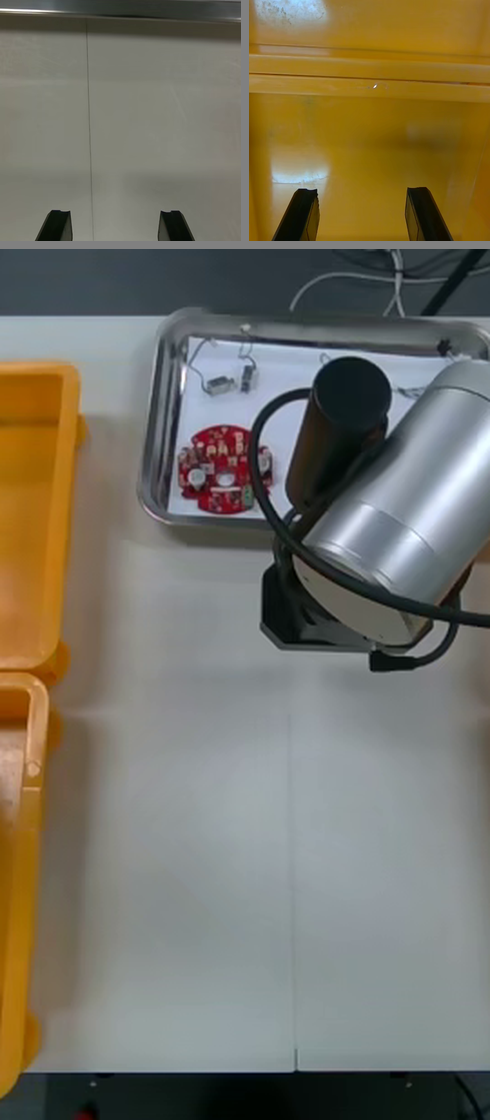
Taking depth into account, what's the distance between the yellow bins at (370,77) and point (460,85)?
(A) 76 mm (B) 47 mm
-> A
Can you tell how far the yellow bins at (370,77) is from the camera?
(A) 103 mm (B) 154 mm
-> B
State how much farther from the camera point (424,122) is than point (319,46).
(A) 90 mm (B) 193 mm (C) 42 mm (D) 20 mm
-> C
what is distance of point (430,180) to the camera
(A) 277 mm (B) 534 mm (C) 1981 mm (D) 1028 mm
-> A
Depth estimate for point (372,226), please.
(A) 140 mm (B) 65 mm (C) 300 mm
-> C
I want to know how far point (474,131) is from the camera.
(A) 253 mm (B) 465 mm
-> A
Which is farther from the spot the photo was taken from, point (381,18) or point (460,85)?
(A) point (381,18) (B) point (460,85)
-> A
